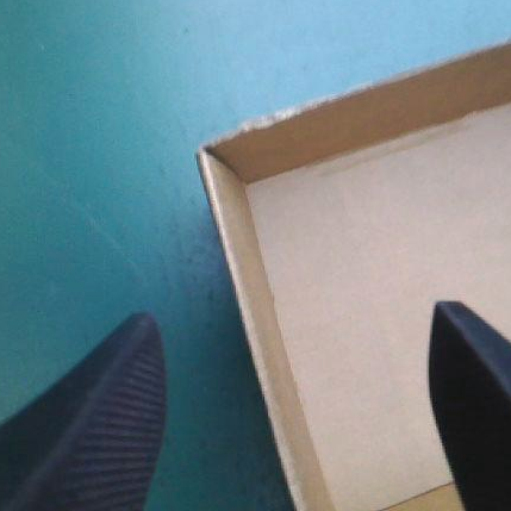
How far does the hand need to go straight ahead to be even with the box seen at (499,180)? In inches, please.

8.3 inches

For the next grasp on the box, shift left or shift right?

right

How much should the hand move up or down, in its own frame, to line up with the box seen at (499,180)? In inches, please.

down: 1.5 inches

